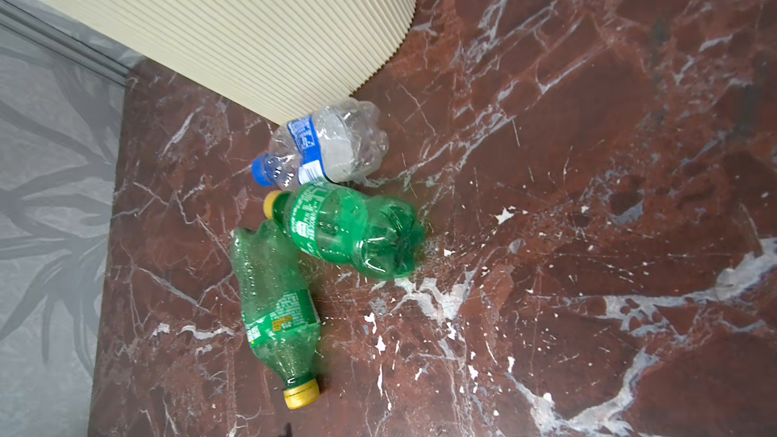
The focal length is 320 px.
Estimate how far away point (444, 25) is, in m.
0.286
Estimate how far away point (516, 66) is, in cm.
25.0
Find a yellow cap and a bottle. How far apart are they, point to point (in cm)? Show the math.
Yellow cap: pixel (302, 395), depth ≈ 28.6 cm
Bottle: pixel (280, 313), depth ≈ 27.9 cm
Offset across the image ≈ 7.0 cm
Depth offset = 28.6 − 27.9 = 0.7 cm
Distance = √(offset across the image² + depth offset²) = √(7.0² + 0.7²) = 7.0 cm
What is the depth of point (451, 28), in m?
0.282
